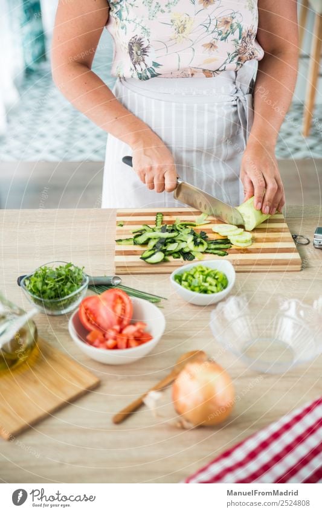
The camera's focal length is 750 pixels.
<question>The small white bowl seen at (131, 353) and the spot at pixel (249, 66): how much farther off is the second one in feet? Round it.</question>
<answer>The spot at pixel (249, 66) sits 2 feet further back.</answer>
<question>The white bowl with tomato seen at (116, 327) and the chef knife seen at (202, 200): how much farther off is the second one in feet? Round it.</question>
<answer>The chef knife seen at (202, 200) sits 1 foot further back.</answer>
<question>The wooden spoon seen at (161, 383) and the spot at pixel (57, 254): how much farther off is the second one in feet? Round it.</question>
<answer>The spot at pixel (57, 254) sits 1 foot further back.</answer>
